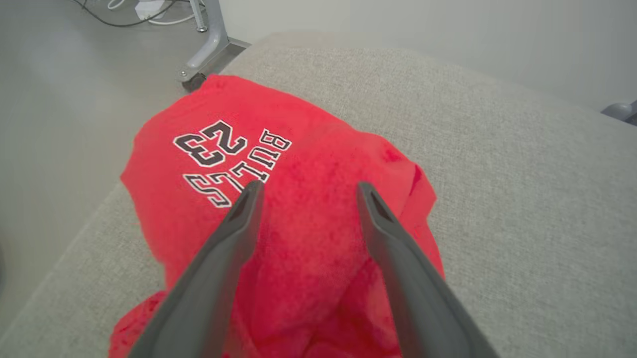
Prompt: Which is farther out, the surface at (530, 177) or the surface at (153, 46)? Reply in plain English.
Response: Of the surface at (530, 177) and the surface at (153, 46), the one sitting further away is the surface at (153, 46).

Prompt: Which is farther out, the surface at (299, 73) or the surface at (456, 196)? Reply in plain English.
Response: Of the surface at (299, 73) and the surface at (456, 196), the one sitting further away is the surface at (299, 73).

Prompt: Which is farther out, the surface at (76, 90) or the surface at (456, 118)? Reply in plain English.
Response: Of the surface at (76, 90) and the surface at (456, 118), the one sitting further away is the surface at (76, 90).

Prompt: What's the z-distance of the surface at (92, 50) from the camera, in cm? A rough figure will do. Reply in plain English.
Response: The distance between the lens and the surface at (92, 50) is 81 cm.

